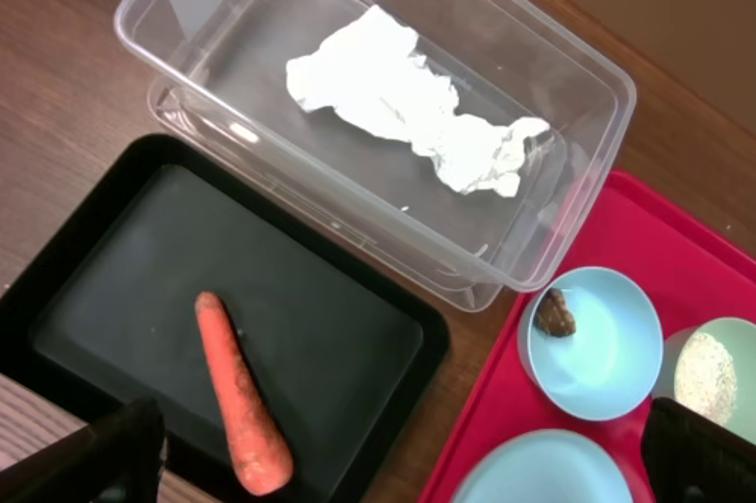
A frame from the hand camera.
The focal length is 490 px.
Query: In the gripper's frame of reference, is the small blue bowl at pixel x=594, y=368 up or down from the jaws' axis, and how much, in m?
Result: The gripper should go 0.210 m down.
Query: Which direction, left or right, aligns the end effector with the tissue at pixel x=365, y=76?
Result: Hmm, left.
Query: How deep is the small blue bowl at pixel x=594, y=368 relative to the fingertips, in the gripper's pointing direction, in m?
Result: That'd be 0.269 m.
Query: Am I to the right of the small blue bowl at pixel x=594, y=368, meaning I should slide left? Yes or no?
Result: No
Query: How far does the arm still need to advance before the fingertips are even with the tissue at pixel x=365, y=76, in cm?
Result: Approx. 34.2 cm.
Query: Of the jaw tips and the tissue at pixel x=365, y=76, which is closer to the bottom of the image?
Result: The jaw tips are nearer the bottom of the image than the tissue at pixel x=365, y=76.
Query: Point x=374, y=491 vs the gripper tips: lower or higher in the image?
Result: In the image, point x=374, y=491 appears lower than the gripper tips.
